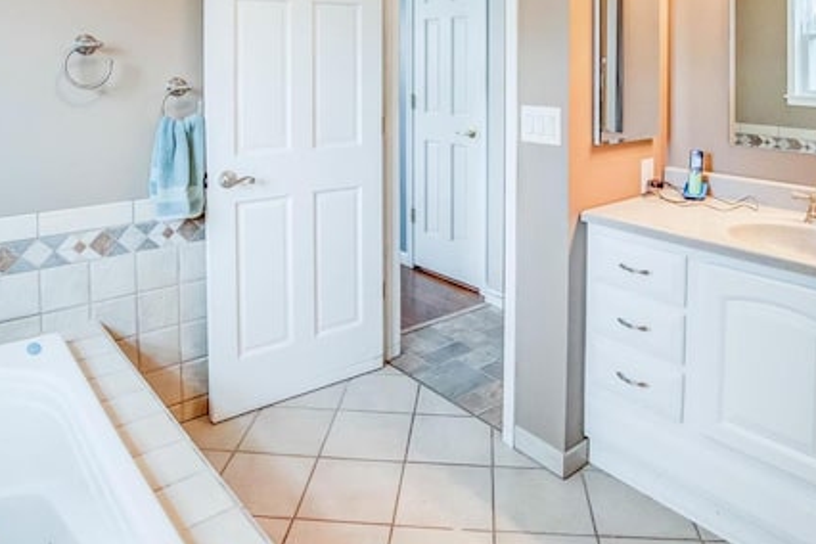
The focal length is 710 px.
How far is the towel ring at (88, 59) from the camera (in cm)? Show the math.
Endpoints: (88, 33), (88, 91)
True size ≈ 18.9 cm
Size in the image = 91 - 33 = 58 px
Depth = focal length · true size / size in the image = 710 · 18.9 / 58 = 231.4 cm
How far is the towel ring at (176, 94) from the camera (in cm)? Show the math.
Endpoints: (177, 75), (177, 117)
True size ≈ 15.1 cm
Size in the image = 117 - 75 = 42 px
Depth = focal length · true size / size in the image = 710 · 15.1 / 42 = 255.3 cm
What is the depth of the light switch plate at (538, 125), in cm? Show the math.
Endpoints: (519, 125), (562, 125)
True size ≈ 14.1 cm
Size in the image = 562 - 519 = 43 px
Depth = focal length · true size / size in the image = 710 · 14.1 / 43 = 232.8 cm
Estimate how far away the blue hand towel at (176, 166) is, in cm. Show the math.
Endpoints: (177, 117), (176, 220)
True size ≈ 35.8 cm
Size in the image = √((177 - 176)² + (220 - 117)²) = 103 px
Depth = focal length · true size / size in the image = 710 · 35.8 / 103 = 246.8 cm
